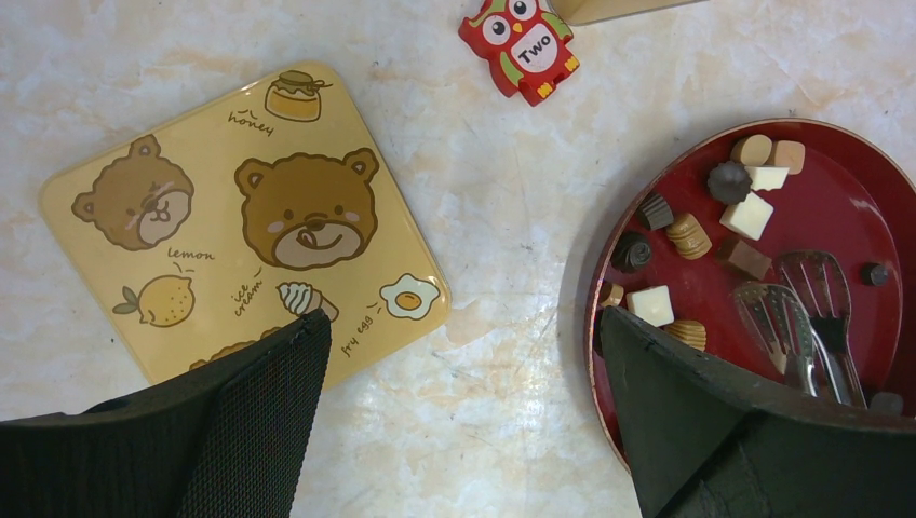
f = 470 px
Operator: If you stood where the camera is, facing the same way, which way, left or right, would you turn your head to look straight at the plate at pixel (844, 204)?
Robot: right
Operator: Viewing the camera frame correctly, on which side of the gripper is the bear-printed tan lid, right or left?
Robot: left
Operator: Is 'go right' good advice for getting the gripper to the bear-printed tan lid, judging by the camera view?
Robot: no
